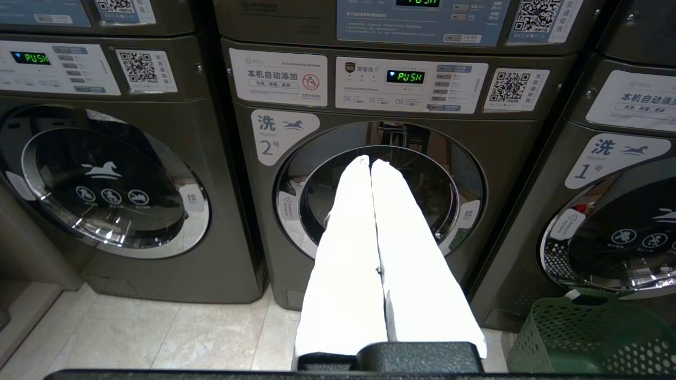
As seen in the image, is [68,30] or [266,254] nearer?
[68,30]

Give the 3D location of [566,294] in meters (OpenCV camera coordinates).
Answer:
(0.673, 0.298, 1.008)

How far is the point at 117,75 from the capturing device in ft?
2.289

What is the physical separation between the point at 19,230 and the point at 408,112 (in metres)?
1.274

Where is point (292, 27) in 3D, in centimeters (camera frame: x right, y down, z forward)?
(-7.8, -29.0, 60.7)

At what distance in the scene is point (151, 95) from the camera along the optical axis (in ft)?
2.393

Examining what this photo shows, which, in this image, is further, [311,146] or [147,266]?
[147,266]

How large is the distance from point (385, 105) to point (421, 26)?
6.28 inches

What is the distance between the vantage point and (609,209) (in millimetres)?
820

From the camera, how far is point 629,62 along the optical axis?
60.6 centimetres

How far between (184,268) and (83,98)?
625mm

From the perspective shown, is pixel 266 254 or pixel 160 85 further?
pixel 266 254

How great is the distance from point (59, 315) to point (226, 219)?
866mm

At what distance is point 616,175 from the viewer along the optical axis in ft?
2.461

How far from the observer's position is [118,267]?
1.191 m

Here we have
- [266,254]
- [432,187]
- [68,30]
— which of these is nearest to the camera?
[68,30]

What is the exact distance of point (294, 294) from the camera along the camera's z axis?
122.1cm

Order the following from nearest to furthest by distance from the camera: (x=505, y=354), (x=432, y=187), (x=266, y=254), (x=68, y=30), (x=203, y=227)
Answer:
1. (x=68, y=30)
2. (x=432, y=187)
3. (x=203, y=227)
4. (x=266, y=254)
5. (x=505, y=354)

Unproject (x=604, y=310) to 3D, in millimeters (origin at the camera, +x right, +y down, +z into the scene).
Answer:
(806, 354, 1033)

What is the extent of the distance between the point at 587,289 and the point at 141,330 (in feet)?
4.824

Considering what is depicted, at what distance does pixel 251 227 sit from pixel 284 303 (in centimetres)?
34.7

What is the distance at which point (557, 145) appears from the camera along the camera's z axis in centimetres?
75.6

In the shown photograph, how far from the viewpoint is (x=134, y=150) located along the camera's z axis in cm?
84.5
